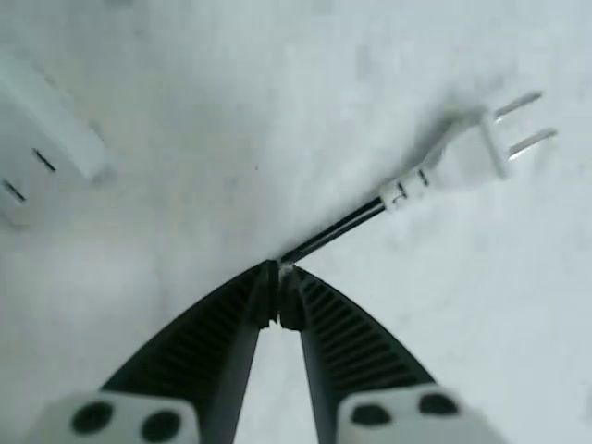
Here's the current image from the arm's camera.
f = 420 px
Query: What's the range from the camera to the white outlet socket @ 42,153?
Result: 13.1cm
Query: Measure the straight-line distance from the white two-prong plug @ 472,153 to the white outlet socket @ 42,153.
Result: 13.8cm
Query: In this picture, how far from the camera is the white two-prong plug @ 472,153?
Result: 14.1cm
Query: What depth would a depth sensor at the camera report for the point at 101,80?
Result: 13.0cm
Query: Please determine whether the point at 90,52 is closer to the camera than the point at 374,389.
Result: No
Query: Can you tell how far the point at 191,154 is from the camera?
Result: 13.6cm
